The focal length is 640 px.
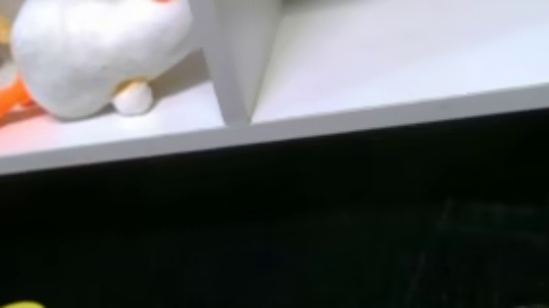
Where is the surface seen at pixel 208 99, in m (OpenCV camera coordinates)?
(-0.032, -0.027, 0.309)

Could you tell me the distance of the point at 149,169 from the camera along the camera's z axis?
42.0 centimetres

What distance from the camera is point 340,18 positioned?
352mm

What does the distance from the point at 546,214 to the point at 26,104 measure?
10.62 inches

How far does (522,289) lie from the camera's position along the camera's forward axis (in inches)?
11.09

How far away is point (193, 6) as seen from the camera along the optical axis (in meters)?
0.263

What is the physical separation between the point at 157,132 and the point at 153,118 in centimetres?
1.3

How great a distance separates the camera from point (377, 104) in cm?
27.2

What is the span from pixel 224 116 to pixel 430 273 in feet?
0.381

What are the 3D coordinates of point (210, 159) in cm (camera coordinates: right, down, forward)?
(-4.1, 0.3, 40.8)

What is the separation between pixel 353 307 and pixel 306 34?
143 mm

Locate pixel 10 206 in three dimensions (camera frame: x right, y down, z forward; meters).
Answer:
(-0.180, 0.036, 0.425)

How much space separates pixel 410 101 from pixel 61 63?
16.5 centimetres

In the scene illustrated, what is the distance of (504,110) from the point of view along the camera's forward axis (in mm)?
263

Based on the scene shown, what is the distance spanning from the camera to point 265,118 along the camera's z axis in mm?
285

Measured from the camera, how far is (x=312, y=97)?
291 mm

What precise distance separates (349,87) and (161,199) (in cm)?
15.6

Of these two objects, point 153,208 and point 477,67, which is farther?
point 153,208

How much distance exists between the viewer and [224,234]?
0.352 meters

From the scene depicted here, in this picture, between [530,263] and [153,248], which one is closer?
[530,263]
